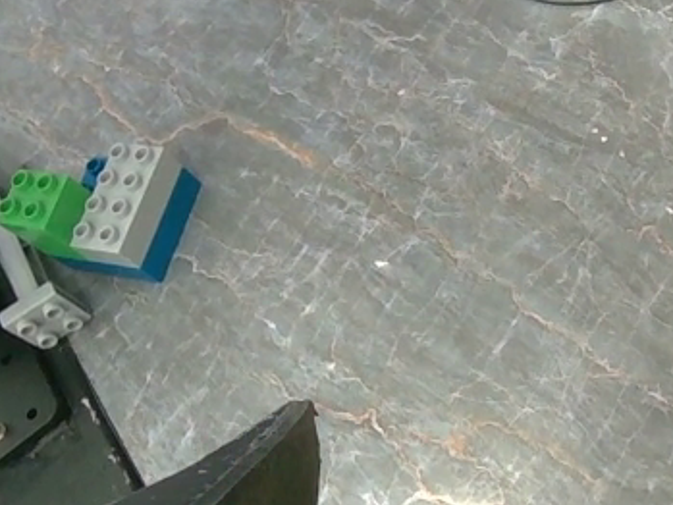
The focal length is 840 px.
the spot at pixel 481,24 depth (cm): 48.3
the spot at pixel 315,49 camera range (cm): 52.2
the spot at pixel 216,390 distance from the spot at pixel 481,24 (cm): 25.0
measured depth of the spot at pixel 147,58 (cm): 57.2
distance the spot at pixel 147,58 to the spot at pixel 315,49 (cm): 11.6
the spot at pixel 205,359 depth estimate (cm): 45.4
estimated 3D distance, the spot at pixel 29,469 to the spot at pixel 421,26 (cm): 32.2
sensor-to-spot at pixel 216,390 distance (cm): 44.3
